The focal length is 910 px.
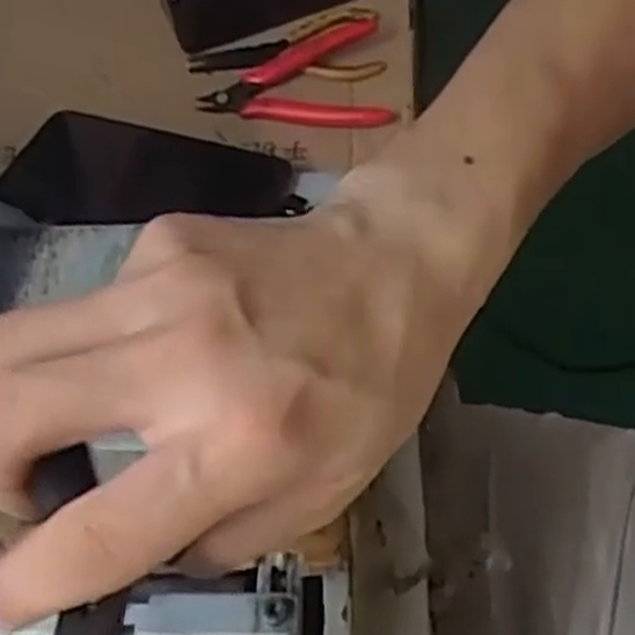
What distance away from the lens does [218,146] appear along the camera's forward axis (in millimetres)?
550

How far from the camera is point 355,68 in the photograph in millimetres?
582

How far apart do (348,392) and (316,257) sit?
3.9 cm

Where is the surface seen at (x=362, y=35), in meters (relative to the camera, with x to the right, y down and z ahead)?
(0.029, -0.185, 0.585)

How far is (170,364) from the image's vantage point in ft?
0.718

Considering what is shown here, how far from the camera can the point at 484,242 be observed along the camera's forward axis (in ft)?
0.913

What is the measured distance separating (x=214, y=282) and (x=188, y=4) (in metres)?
0.397

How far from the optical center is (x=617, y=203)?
1.844 feet

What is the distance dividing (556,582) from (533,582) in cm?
1.3

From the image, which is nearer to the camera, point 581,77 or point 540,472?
point 581,77

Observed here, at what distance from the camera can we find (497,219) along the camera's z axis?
0.919 ft

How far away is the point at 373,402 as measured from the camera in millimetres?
243

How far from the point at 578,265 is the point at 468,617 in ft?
0.918

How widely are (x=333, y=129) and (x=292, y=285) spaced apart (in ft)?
1.113

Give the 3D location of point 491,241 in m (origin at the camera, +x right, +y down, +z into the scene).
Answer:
(0.054, -0.024, 0.279)

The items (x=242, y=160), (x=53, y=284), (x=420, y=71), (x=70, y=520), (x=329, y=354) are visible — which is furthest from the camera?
(x=420, y=71)

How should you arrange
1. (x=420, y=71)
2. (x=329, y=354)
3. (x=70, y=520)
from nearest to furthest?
(x=70, y=520) → (x=329, y=354) → (x=420, y=71)

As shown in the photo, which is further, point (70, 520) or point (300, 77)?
point (300, 77)

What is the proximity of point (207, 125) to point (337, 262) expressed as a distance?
13.32 inches

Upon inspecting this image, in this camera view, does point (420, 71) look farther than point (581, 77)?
Yes

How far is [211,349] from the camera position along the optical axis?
22.0 centimetres

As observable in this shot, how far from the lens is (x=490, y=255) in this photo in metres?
0.280

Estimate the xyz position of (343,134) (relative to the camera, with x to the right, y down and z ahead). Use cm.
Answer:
(1.6, -11.4, 55.9)
